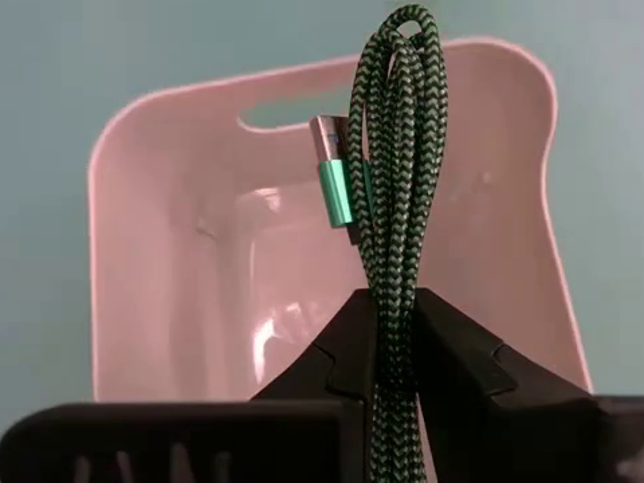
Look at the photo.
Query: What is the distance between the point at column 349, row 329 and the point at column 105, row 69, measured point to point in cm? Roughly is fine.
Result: 20
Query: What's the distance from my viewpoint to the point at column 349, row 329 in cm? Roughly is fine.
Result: 8
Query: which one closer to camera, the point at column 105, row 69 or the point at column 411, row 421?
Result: point at column 411, row 421
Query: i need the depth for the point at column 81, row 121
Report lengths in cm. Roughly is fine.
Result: 22
